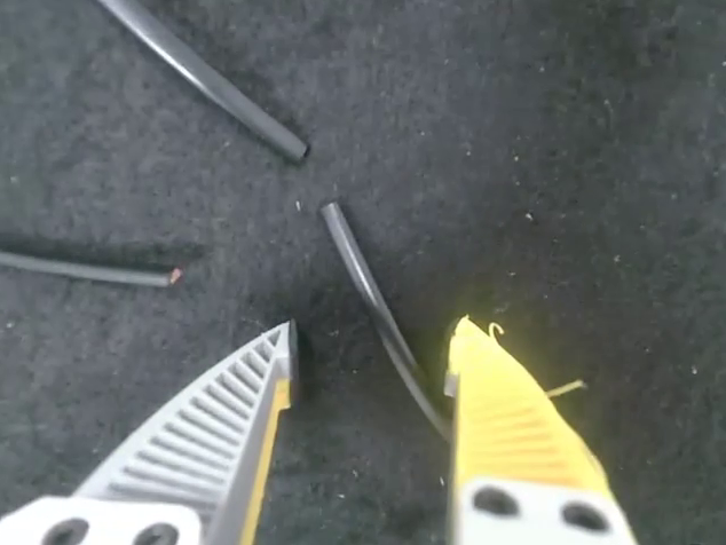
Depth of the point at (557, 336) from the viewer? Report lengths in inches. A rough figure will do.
Approximately 5 in.
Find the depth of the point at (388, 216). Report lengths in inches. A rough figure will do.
Roughly 5 in.
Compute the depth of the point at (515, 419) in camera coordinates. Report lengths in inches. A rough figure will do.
Close to 4 in.
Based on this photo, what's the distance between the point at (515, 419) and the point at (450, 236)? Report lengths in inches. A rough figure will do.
2 in or so.
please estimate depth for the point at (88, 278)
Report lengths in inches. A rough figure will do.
About 5 in from the camera.
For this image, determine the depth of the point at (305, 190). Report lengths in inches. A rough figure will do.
I'd say 5 in.
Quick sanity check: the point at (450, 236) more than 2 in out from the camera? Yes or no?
yes
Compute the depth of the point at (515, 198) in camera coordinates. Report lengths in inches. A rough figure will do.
Close to 5 in.
